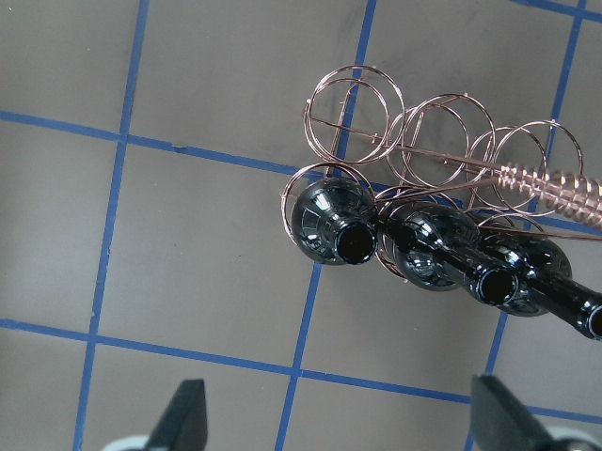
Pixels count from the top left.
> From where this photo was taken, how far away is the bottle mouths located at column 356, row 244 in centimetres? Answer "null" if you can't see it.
25.5 cm
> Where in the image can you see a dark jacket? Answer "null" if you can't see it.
null
